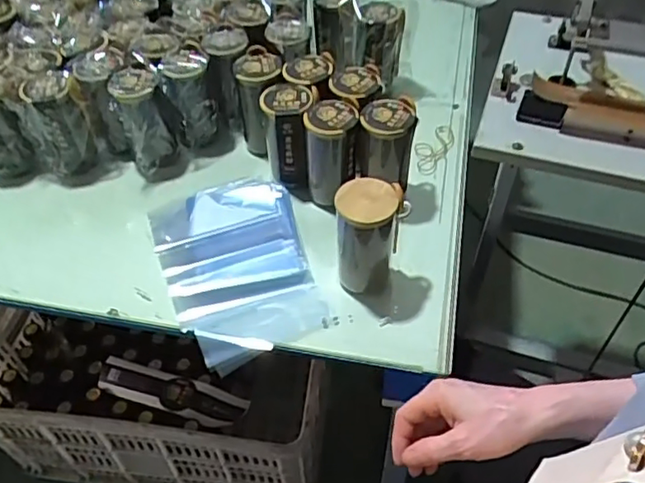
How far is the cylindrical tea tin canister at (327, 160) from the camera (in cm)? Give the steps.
Endpoints: (329, 99), (329, 208)
True size: about 15.0 cm
Size in pixels = 208 - 99 = 109 px
Focal length: about 590 px
Distance = focal length * true size / size in pixels = 590 * 15.0 / 109 = 81.2 cm
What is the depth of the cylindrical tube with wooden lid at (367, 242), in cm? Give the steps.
Endpoints: (373, 177), (353, 293)
True size: about 13.8 cm
Size in pixels = sqrt((373 - 353)^2 + (293 - 177)^2) = 118 px
Distance = focal length * true size / size in pixels = 590 * 13.8 / 118 = 69.0 cm
